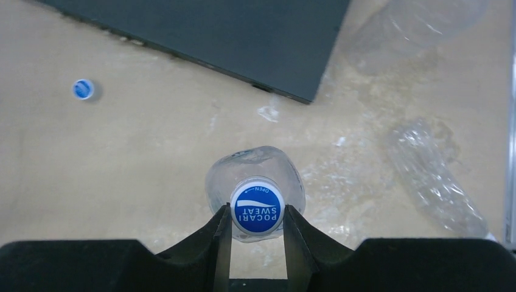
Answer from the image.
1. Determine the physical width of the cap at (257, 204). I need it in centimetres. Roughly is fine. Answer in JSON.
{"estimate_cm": 3}
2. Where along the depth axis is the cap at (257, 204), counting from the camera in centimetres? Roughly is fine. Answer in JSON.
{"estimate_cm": 14}
